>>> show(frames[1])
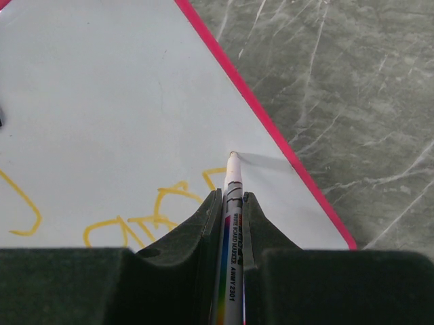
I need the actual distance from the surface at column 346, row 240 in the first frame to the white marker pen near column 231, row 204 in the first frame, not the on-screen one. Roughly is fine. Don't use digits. one hundred thirty-nine millimetres
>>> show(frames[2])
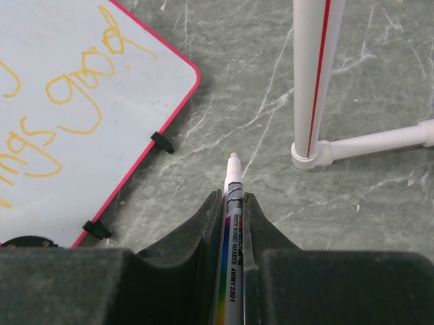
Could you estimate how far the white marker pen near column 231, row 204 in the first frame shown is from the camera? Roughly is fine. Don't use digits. one hundred twenty-eight millimetres
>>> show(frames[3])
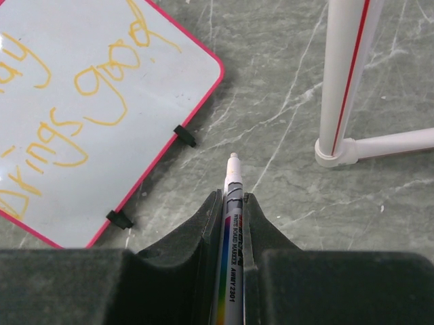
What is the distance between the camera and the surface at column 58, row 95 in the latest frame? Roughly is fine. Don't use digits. four hundred nine millimetres
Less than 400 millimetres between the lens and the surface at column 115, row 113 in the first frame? yes
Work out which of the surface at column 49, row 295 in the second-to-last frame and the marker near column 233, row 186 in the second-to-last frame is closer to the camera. the surface at column 49, row 295 in the second-to-last frame
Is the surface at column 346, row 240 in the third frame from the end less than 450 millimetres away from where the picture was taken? yes
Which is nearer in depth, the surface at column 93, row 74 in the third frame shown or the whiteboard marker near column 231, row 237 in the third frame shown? the whiteboard marker near column 231, row 237 in the third frame shown
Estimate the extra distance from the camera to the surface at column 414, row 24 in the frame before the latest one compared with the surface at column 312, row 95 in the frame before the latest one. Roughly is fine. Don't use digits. two hundred nine millimetres
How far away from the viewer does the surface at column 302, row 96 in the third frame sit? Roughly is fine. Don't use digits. four hundred nineteen millimetres
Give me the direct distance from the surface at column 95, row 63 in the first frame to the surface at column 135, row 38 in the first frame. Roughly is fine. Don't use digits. twenty-seven millimetres
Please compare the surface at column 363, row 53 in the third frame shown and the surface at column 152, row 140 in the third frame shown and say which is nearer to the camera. the surface at column 363, row 53 in the third frame shown
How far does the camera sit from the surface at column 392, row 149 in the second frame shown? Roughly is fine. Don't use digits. three hundred fifty-seven millimetres
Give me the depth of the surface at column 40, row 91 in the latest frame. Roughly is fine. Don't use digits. four hundred six millimetres
